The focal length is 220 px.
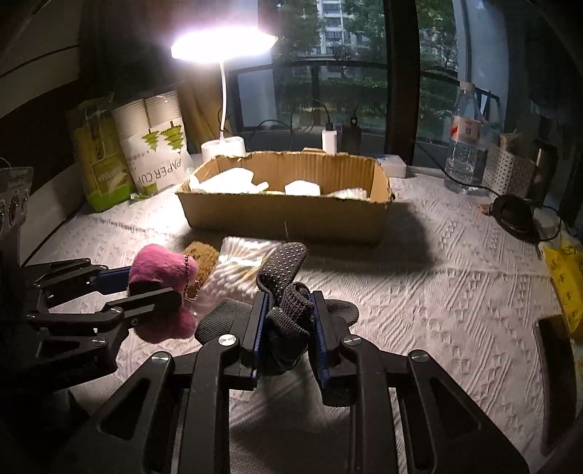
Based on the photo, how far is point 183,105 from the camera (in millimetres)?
450

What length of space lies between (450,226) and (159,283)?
0.358m

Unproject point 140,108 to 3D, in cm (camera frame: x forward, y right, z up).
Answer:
(31.7, -29.0, 25.5)

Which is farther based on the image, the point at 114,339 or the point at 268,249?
the point at 268,249

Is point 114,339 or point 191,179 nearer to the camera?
point 114,339

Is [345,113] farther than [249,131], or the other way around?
[249,131]

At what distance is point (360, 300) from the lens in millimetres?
197

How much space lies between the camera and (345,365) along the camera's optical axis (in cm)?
6.8

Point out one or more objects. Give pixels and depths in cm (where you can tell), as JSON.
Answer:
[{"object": "water bottle", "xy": [463, 142]}, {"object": "bunched grey dotted glove", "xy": [288, 288], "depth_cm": 11.8}, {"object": "lit white desk lamp", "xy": [222, 146], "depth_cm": 41.1}, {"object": "perforated metal holder", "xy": [510, 175]}]

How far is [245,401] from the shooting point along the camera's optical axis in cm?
13.0

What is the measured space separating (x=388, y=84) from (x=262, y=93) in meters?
0.336

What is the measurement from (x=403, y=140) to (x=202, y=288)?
53.6 cm

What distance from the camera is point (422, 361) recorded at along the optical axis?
6.0cm

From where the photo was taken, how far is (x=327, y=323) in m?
0.089

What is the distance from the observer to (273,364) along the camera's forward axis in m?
0.101

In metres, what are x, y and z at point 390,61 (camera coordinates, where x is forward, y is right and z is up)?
(0.369, 0.245, 0.424)

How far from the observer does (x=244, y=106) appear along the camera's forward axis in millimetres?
553

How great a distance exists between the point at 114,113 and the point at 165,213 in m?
0.245
